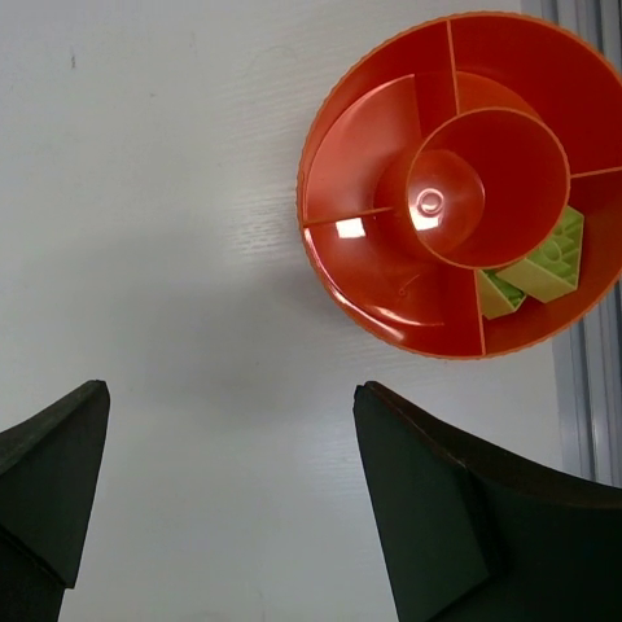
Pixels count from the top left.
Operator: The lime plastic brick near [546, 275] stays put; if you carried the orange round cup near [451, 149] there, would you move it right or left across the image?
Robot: Right
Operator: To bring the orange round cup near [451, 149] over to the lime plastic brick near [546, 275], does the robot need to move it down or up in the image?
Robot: Down
